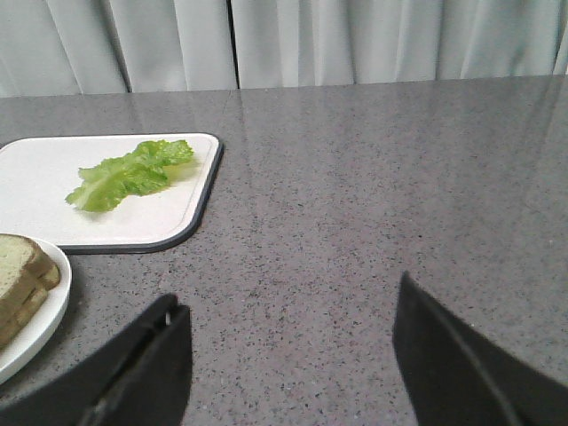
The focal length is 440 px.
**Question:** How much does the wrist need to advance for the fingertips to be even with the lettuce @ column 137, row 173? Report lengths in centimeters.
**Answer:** About 38.0 centimeters.

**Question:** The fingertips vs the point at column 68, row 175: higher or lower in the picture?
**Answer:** The fingertips are lower in the picture.

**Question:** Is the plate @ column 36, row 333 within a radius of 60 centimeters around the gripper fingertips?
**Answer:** Yep.

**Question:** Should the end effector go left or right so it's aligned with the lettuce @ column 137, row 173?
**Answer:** I'm going with left.

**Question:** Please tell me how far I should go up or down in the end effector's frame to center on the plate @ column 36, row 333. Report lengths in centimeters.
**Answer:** In the end effector's frame, the vertical correction needed to align with the plate @ column 36, row 333 is 14.1 centimeters down.

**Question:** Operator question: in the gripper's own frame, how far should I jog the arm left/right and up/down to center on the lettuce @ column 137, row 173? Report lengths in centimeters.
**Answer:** You'd move 17.0 centimeters to the left and 7.3 centimeters down.

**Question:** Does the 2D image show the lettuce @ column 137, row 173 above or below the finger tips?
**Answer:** In the 2D image, the lettuce @ column 137, row 173 is above the finger tips.

